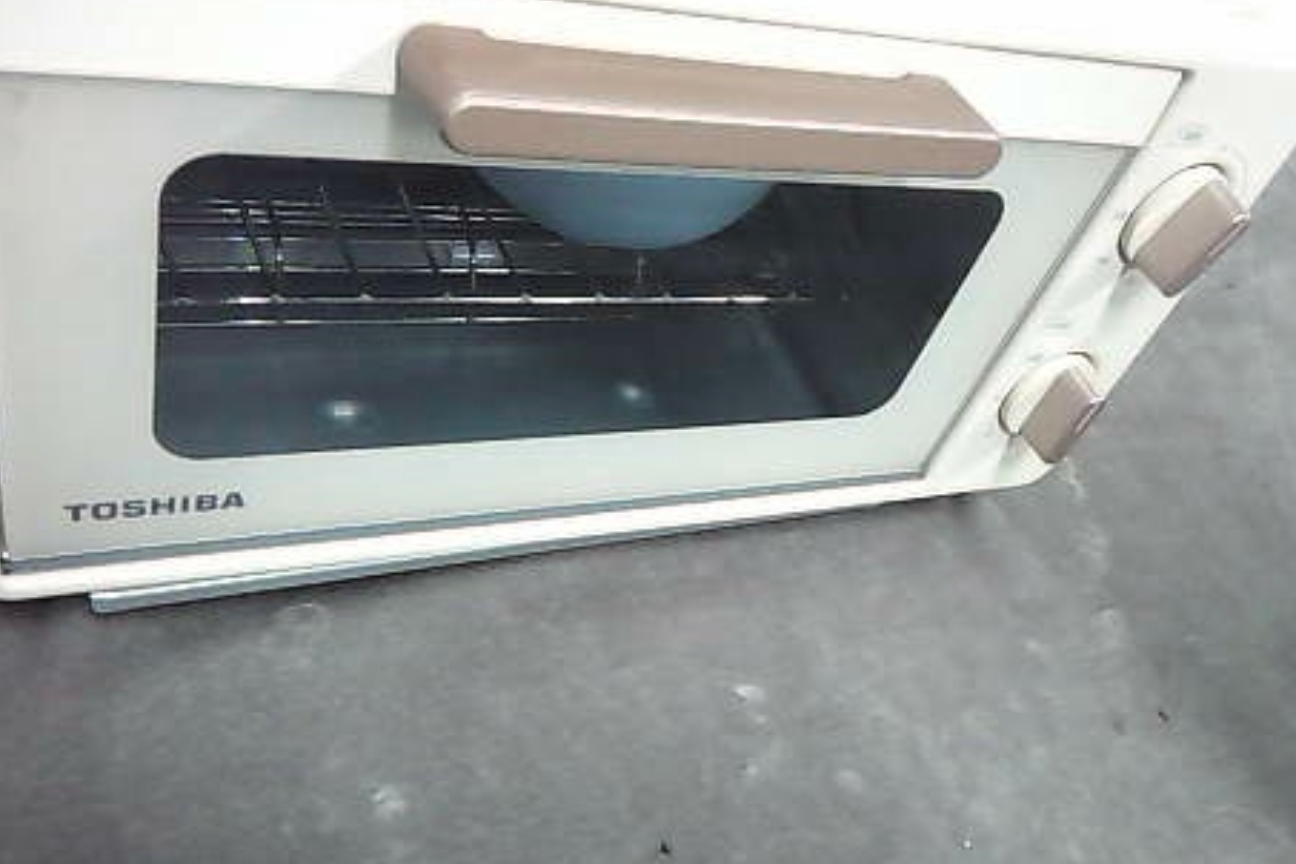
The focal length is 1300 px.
1. which way does the blue bowl seen at (x=593, y=207) need to move to get to the knob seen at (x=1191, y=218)? left or right?
right
2. If the robot picked up the knob, would it need to carry it left or right to reach the handle?
left
3. To get to the handle, which way along the depth axis does the knob move, closer to the camera or farther from it?
closer
4. For grasp planning: is the width of the handle more than 1.1cm? Reply YES or NO.
YES
